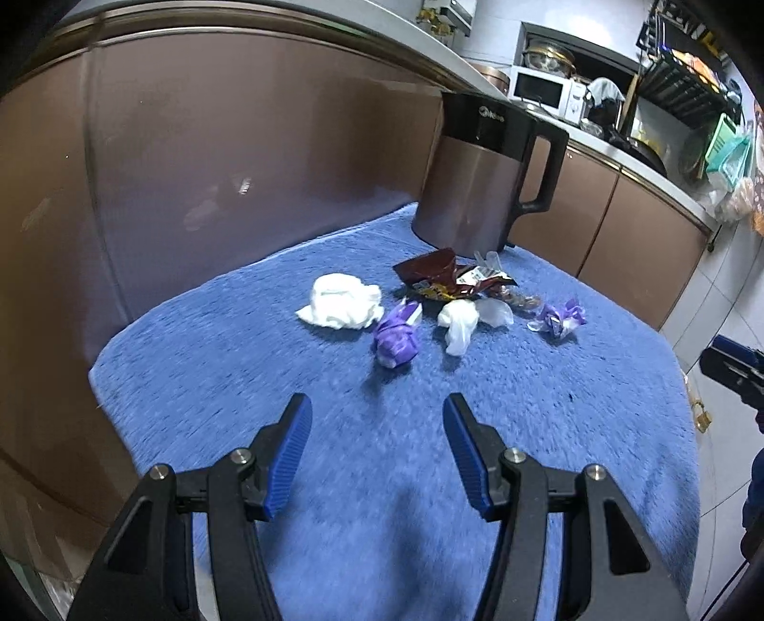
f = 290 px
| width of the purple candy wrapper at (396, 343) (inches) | 1.3 |
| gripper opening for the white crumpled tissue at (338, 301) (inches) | 2.5 |
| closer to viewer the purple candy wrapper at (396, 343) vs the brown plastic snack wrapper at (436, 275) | purple candy wrapper |
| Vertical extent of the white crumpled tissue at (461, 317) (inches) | 1.2 |
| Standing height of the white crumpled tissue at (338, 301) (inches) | 1.2 |
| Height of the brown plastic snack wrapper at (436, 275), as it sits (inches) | 2.3 |
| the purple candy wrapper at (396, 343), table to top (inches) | 1.2 |
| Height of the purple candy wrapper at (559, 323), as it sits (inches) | 1.3 |
